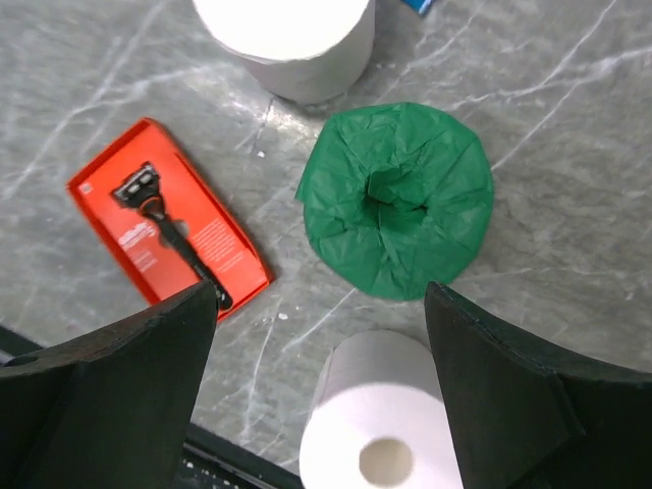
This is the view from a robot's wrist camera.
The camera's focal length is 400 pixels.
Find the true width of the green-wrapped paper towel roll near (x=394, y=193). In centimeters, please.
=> around 10.7 centimeters
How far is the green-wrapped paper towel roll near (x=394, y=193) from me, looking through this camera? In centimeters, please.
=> around 23.7 centimeters
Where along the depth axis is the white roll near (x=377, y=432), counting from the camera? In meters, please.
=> around 0.251 meters
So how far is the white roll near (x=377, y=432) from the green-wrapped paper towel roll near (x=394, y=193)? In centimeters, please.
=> around 15.0 centimeters
